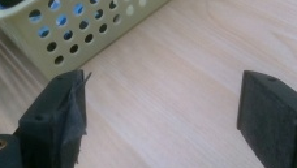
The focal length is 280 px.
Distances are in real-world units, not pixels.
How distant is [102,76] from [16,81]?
0.077 metres

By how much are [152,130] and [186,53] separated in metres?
0.073

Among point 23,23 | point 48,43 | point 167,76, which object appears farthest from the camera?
point 167,76

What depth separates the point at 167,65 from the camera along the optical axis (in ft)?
0.752

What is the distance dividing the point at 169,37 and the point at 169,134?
92 mm

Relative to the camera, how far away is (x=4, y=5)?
0.263 meters

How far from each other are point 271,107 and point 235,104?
0.121 metres

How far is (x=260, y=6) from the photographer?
254 mm

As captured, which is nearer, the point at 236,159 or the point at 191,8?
the point at 236,159

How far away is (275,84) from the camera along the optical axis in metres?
0.089

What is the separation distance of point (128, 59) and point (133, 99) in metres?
0.040

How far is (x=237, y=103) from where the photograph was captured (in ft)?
0.665

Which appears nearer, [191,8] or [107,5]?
[107,5]

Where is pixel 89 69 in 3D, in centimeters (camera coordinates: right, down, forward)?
(-5.0, -1.2, 23.7)

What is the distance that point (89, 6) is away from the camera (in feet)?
0.673

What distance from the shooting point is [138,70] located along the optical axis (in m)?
0.230

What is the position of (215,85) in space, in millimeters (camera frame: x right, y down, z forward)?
(50, 1, 213)

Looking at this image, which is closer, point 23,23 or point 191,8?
point 23,23

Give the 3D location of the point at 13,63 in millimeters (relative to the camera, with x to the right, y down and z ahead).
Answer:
(-123, -19, 253)

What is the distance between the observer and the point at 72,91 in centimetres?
8.3

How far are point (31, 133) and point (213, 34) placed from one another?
20.1cm

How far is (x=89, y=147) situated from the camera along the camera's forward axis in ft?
0.645

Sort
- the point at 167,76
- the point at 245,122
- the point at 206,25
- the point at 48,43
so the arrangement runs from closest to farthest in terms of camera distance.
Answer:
the point at 245,122, the point at 48,43, the point at 167,76, the point at 206,25
